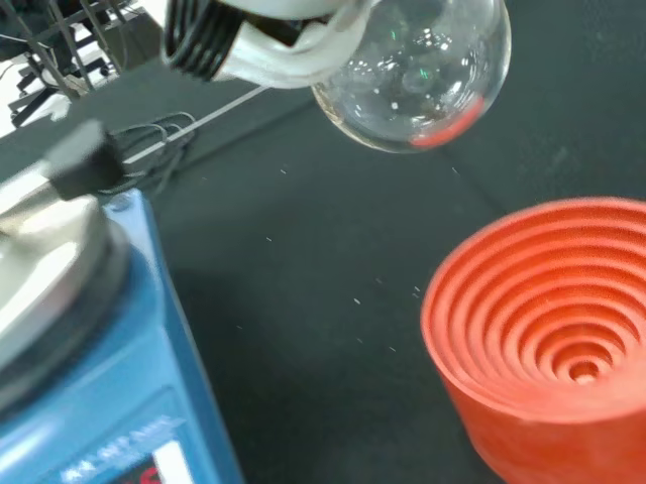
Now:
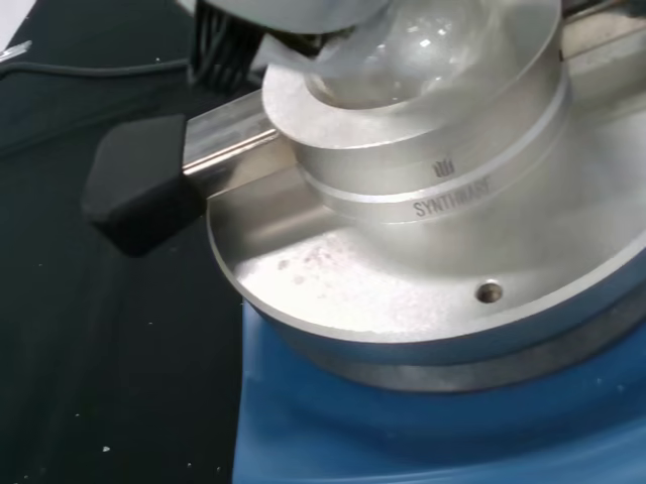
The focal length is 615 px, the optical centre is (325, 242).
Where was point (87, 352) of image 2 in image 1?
out of view
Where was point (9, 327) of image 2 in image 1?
out of view
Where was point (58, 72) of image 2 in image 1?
out of view
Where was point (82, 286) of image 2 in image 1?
out of view
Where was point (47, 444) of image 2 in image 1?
out of view
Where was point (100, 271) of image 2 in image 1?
out of view
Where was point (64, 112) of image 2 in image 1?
out of view
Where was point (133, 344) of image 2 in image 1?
out of view
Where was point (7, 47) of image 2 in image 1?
out of view
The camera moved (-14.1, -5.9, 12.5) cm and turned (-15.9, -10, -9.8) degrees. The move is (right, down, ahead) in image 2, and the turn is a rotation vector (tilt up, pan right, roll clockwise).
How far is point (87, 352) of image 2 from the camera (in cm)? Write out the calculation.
Same point in image 1: out of view, so can't triangulate
Depth: about 30.2 cm
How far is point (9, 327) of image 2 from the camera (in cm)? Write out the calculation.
Same point in image 1: out of view, so can't triangulate
Depth: about 33.5 cm
